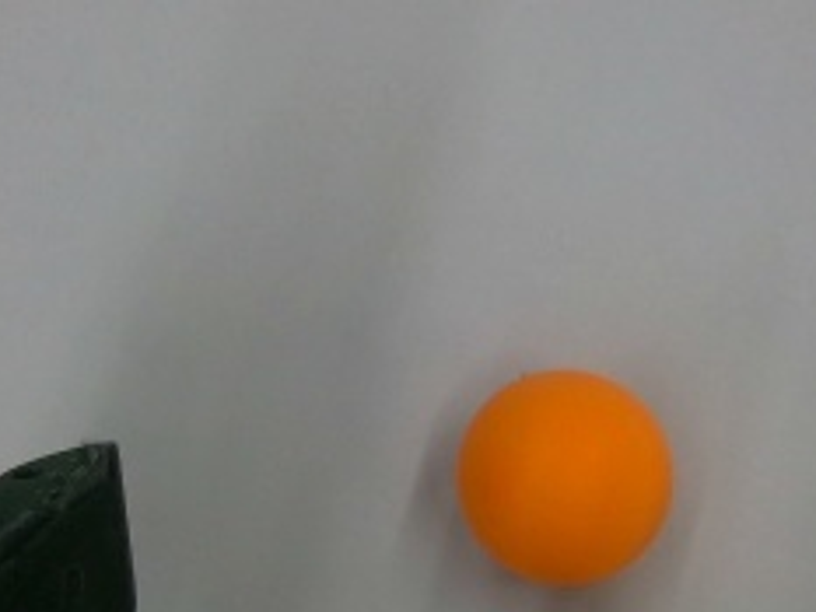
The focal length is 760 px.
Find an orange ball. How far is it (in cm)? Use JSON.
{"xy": [565, 459], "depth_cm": 13.5}
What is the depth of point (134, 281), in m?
0.201
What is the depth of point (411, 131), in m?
0.194
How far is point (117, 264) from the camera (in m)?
0.203
